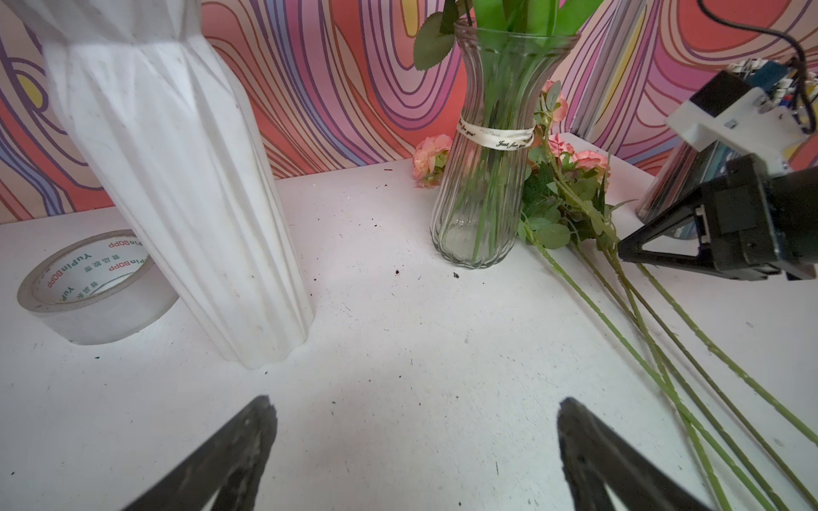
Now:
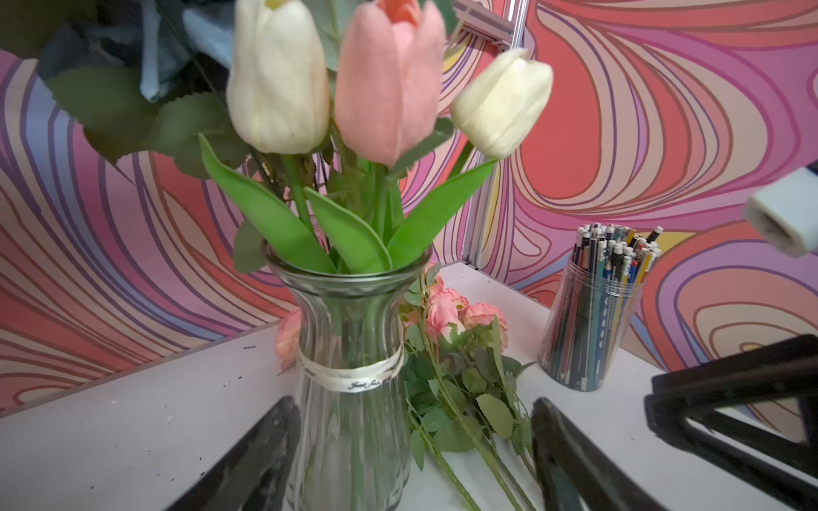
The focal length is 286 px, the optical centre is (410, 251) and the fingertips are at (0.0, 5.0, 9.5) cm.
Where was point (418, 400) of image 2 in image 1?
[528, 205]
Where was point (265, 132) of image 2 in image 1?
out of view
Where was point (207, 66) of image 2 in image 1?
out of view
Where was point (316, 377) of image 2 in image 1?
[474, 136]
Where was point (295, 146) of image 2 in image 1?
out of view
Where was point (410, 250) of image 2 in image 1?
[574, 17]
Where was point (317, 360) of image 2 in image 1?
[477, 121]
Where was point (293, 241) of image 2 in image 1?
[490, 8]
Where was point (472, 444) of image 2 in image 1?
[562, 244]
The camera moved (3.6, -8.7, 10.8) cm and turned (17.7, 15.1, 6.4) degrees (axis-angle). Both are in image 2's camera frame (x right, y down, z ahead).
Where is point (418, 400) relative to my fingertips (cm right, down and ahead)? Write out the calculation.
Same point in image 1: (528, 205)
Lens distortion: small, but non-square pixels can throw off triangulation
Depth by eye ≈ 29.8 cm
Right of the camera ≈ 0.8 cm
Down from the camera ≈ 14.5 cm
From the fingertips = (right, down, depth) - fingertips = (0.8, 14.5, 29.8) - (0.0, 5.0, 9.5) = (0.8, 9.5, 20.3) cm
Between the fingers? no
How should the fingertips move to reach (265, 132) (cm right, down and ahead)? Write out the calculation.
Same point in image 1: out of view, so can't triangulate
Depth by eye ≈ 9.2 cm
Right of the camera ≈ -4.7 cm
Down from the camera ≈ -3.6 cm
From the fingertips = (right, down, depth) - fingertips = (-4.7, -3.6, 9.2) - (0.0, 5.0, 9.5) = (-4.7, -8.6, -0.3) cm
Between the fingers? no
